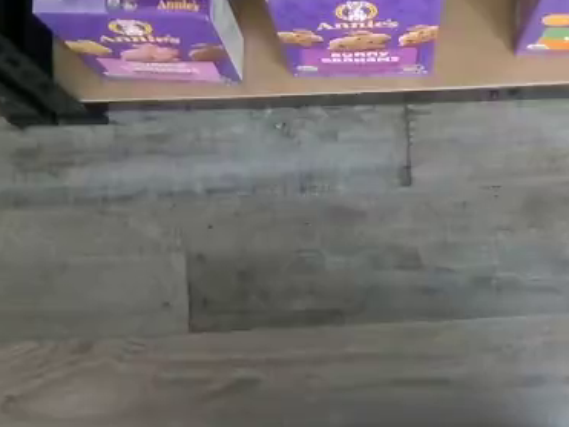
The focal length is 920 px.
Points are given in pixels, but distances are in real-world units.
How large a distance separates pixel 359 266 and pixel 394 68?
8.12 inches

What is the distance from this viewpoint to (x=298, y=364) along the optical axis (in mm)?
948

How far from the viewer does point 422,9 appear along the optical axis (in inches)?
29.64

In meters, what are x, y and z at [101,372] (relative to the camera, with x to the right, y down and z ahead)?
(-0.190, 0.166, 0.970)

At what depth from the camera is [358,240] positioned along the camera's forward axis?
3.162ft

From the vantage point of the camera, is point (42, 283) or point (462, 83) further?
point (42, 283)

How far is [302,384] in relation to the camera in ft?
3.097

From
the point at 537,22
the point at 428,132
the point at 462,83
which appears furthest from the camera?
the point at 428,132

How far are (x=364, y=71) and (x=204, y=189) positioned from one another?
0.217 metres

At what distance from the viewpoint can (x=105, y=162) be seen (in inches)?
39.75

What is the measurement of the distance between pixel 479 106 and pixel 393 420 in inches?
13.36

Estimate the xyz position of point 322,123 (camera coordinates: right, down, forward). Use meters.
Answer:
(0.041, -0.095, 0.991)

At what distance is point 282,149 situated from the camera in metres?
0.990

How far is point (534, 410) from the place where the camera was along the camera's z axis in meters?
0.914

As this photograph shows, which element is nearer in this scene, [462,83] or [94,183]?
[462,83]

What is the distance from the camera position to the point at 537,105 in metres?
0.969

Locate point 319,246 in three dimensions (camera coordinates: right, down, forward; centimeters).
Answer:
(3.7, 3.4, 96.7)

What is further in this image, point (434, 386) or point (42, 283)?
point (42, 283)

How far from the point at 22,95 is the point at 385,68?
353 millimetres

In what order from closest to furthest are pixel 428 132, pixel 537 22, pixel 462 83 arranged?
pixel 537 22 < pixel 462 83 < pixel 428 132

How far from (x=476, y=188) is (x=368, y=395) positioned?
0.243m

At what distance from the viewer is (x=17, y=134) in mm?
1026

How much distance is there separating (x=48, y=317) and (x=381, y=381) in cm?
35.6
